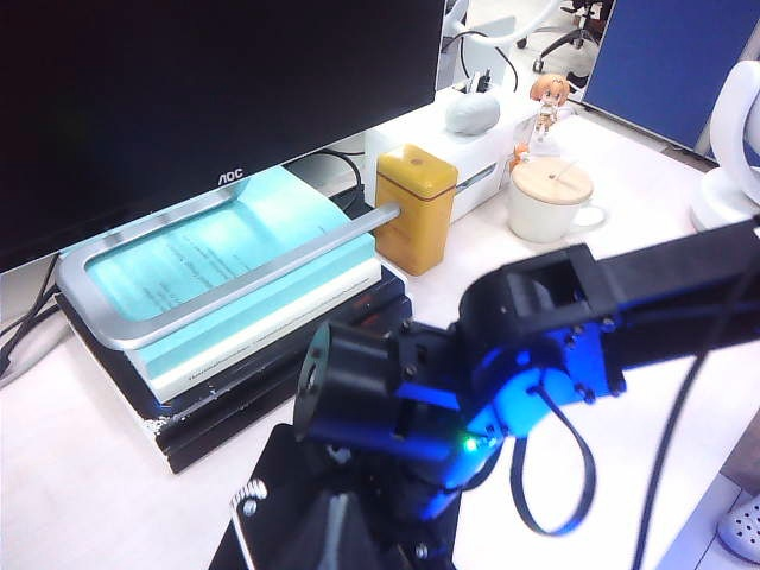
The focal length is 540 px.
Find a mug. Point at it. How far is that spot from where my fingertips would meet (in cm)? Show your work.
Where the fingertips would meet: at (337, 502), depth ≈ 9.5 cm
Mug: at (550, 190), depth ≈ 68.2 cm
Forward = object depth - fingertip depth = 68.2 - 9.5 = 58.7 cm
Right of the fingertips ≈ 21.1 cm
Down from the fingertips ≈ -15.9 cm
Straight-line distance = √(forward² + right² + down²) = √(58.7² + 21.1² + (-15.9)²) = 64.4 cm
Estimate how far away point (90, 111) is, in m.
0.357
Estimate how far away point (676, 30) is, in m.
2.014
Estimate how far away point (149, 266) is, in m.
0.504
